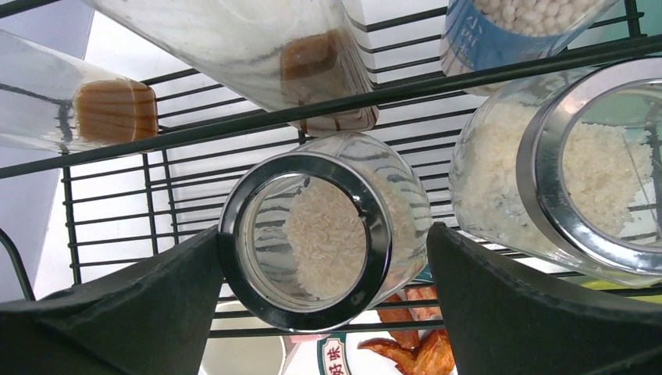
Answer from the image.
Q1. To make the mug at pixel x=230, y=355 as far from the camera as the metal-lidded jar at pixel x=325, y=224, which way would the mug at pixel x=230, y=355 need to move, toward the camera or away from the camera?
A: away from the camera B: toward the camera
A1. B

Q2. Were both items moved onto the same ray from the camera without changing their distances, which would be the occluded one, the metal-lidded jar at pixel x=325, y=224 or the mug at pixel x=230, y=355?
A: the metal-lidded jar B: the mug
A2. B

